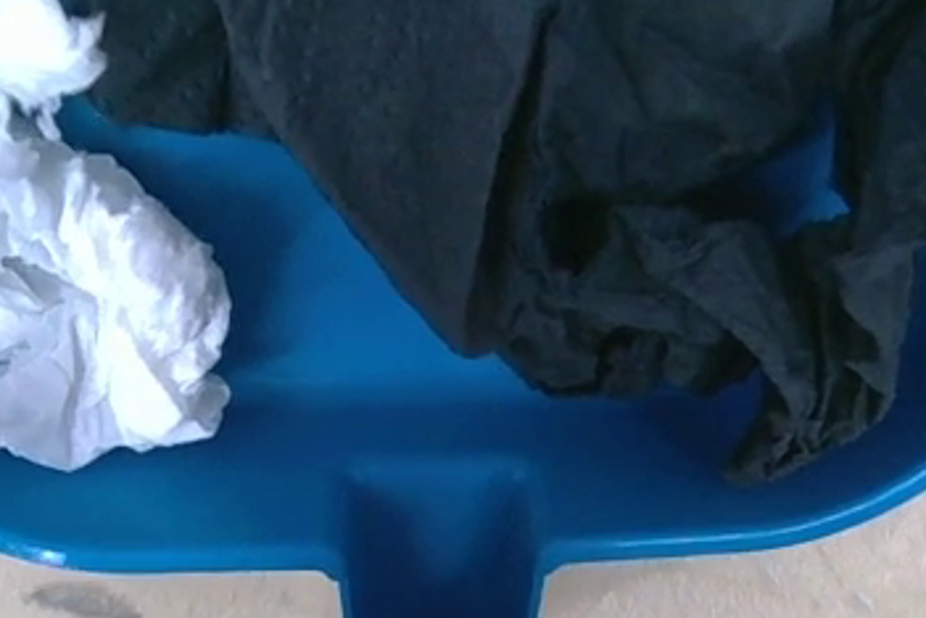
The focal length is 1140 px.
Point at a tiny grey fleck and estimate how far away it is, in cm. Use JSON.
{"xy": [75, 598], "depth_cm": 15.0}
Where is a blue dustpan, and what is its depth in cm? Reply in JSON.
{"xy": [394, 476], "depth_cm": 11.5}
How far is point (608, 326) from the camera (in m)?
0.098
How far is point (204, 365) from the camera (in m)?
0.110
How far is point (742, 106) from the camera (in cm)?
9.1
